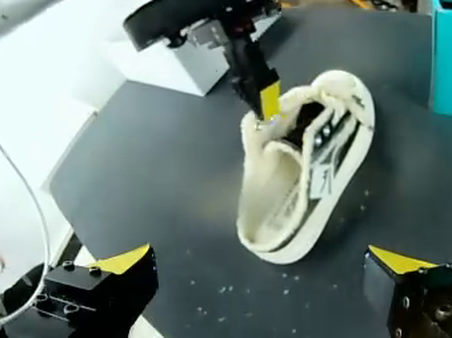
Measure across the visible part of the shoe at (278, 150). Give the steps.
True size ≈ 13.1 cm
Edges: (240, 129), (346, 188)
Apparent size = √((346 − 240)² + (188 − 129)²) = 121 px
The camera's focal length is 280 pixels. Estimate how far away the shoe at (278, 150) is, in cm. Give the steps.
Depth = focal length × true size ÷ apparent size = 280 × 13.1 ÷ 121 = 30.3 cm
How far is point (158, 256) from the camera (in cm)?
35.8
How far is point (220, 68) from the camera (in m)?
0.540
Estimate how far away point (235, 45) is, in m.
0.233
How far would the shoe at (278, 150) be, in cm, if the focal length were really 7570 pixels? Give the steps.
Depth = focal length × true size ÷ apparent size = 7570 × 13.1 ÷ 121 = 819.6 cm
